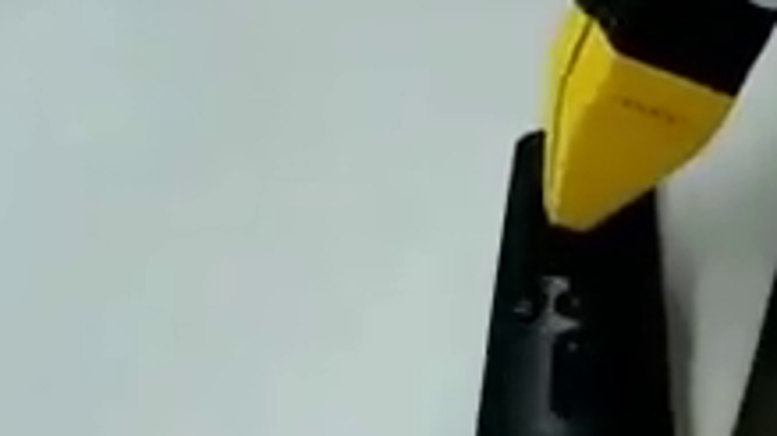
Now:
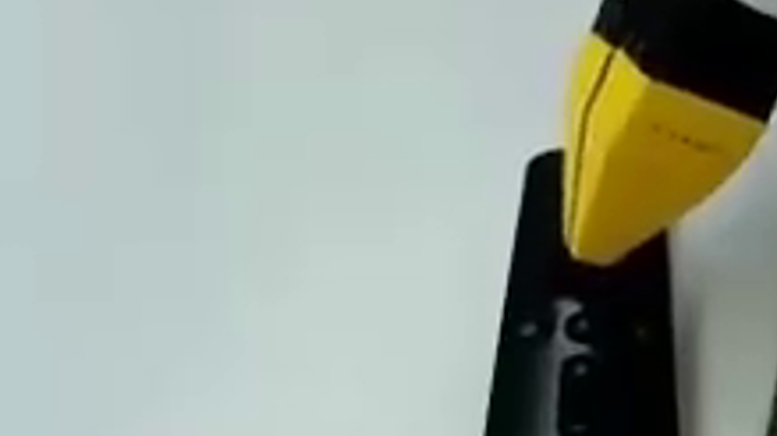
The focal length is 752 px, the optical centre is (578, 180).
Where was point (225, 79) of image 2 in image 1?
[240, 90]
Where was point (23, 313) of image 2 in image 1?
[50, 326]
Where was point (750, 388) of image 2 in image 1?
[746, 362]
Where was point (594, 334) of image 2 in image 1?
[583, 311]
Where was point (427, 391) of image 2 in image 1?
[424, 379]
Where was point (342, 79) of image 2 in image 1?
[351, 81]
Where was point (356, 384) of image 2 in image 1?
[356, 375]
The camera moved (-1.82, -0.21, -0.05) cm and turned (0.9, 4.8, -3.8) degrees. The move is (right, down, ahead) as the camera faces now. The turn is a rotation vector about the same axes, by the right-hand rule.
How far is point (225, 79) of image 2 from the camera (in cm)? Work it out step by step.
Match in image 1: (240, 90)
Lens distortion: too large to triangulate
Estimated depth ~ 25.9 cm
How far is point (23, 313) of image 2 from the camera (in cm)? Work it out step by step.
Match in image 1: (50, 326)
Lens distortion: too large to triangulate
Estimated depth ~ 16.3 cm
